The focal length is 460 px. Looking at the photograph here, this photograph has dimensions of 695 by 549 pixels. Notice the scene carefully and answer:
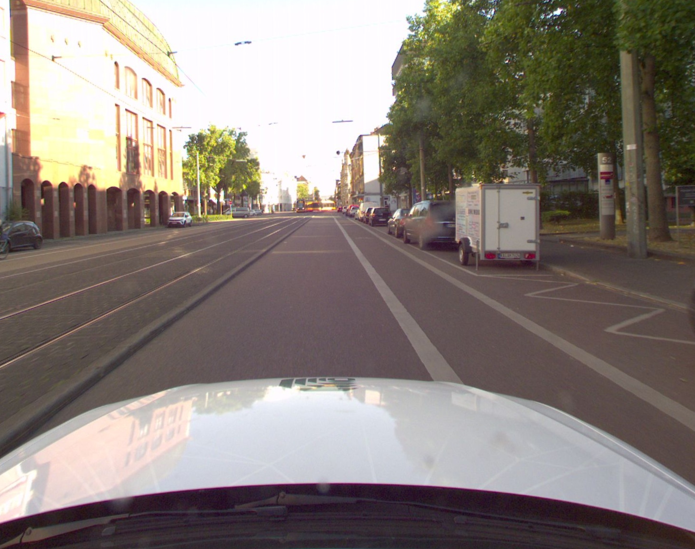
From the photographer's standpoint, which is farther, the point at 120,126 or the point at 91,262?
the point at 120,126

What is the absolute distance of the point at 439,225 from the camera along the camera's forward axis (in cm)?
1584

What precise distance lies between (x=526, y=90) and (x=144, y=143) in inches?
1492

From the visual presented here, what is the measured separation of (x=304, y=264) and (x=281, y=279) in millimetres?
2653

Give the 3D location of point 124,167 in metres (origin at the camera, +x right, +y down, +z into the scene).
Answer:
(-18.71, -8.82, 36.67)

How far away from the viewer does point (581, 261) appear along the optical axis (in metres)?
11.9

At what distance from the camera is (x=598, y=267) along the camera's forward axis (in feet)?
35.8

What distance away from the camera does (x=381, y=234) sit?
2555cm

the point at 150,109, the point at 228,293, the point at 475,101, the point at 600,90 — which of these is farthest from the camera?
the point at 150,109

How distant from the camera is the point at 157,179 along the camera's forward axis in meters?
44.3

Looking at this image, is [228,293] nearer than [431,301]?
No

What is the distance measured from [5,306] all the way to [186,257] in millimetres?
7172

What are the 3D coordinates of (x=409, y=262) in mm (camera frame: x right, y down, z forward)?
(1637, -366, 13004)

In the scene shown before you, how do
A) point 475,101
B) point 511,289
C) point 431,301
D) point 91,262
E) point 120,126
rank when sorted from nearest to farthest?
point 431,301, point 511,289, point 91,262, point 475,101, point 120,126

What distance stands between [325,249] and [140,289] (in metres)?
9.00

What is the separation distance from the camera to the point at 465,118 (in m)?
27.1

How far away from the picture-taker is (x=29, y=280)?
10.1 metres

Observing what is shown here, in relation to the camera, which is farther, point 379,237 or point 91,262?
point 379,237

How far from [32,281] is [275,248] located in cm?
857

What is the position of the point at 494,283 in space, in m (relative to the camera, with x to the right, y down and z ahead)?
(2.85, 0.12, 9.53)

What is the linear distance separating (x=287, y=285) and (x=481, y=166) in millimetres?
19575

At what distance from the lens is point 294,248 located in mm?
17378

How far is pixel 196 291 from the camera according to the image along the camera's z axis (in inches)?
320
